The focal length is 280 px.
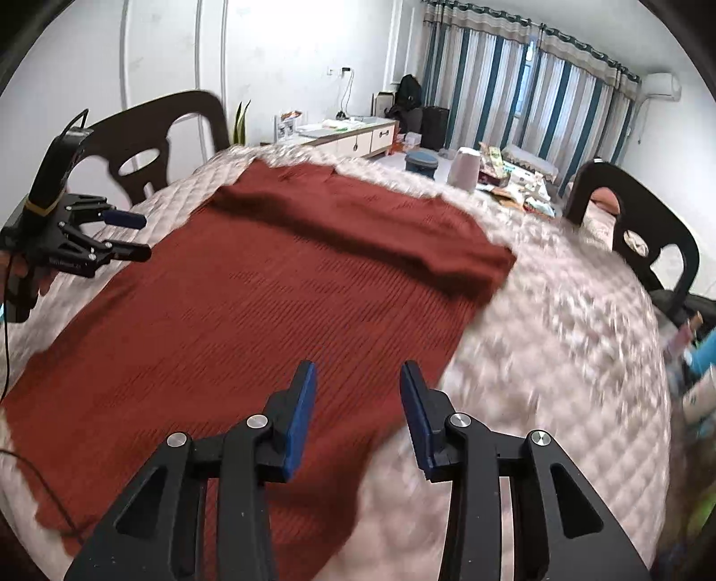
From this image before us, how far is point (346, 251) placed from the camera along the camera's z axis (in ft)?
0.884

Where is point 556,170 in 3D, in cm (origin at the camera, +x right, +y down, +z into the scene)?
(269.2, -172.5, 264.4)

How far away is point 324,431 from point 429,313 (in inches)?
4.95

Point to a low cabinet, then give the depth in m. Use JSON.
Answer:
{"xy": [349, 134], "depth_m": 1.908}

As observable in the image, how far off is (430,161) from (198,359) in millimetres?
2067

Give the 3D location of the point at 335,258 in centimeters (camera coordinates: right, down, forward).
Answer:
(-1.9, -3.9, 26.2)

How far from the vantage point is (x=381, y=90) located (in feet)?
8.437

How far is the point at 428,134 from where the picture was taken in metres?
3.138

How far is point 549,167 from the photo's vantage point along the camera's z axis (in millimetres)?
2593

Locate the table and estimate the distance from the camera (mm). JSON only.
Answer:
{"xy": [574, 320], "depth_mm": 240}

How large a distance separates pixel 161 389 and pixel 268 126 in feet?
6.472

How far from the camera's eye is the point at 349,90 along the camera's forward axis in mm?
2134

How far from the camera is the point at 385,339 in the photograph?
20.0cm

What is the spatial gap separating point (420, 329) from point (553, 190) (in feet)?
12.535

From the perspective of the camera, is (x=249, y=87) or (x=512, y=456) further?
(x=249, y=87)

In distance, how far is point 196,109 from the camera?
36.9 centimetres

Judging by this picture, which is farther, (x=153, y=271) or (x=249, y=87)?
(x=249, y=87)

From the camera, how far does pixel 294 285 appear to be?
0.763 feet

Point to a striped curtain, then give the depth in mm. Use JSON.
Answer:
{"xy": [515, 90], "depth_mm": 2453}

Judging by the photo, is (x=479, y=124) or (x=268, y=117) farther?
(x=479, y=124)
